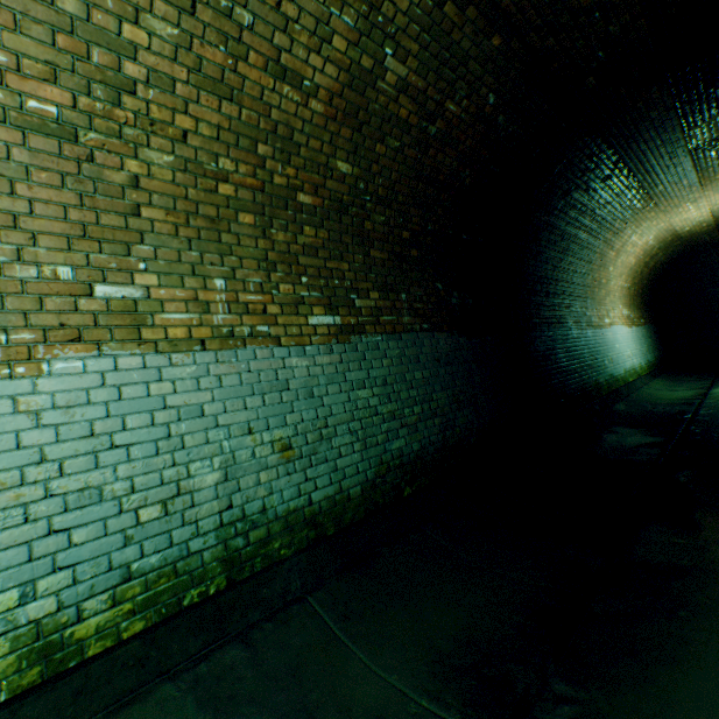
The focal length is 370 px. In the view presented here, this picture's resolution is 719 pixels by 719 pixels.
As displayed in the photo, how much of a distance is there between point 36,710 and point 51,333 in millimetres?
1795

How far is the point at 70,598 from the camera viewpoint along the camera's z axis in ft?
6.28

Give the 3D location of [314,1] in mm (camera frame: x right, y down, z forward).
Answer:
(-330, -2609, 2733)

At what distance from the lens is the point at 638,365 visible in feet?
38.4

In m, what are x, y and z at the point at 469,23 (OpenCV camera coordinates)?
(1.00, -3.06, 3.41)

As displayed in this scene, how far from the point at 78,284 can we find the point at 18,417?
0.81 meters

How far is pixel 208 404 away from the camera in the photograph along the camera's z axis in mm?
2605

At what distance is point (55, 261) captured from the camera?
2.19m

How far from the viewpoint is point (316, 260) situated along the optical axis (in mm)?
3525

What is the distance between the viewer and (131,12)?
2237 mm

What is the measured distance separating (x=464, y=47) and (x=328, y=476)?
419 centimetres

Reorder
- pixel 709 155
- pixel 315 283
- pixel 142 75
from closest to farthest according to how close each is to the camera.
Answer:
pixel 142 75, pixel 315 283, pixel 709 155

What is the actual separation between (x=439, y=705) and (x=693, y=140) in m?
9.01

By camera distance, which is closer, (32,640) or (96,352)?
(32,640)

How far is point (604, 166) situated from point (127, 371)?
7902mm

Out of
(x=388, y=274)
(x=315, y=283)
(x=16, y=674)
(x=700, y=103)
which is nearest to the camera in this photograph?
(x=16, y=674)

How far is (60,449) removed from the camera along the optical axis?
6.66 ft

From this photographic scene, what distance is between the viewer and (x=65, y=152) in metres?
2.24

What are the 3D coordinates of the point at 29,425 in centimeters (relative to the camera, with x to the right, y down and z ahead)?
(-173, 35, 197)

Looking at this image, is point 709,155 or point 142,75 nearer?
point 142,75

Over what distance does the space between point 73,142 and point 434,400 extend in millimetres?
3751

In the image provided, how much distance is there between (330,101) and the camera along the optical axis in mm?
3243
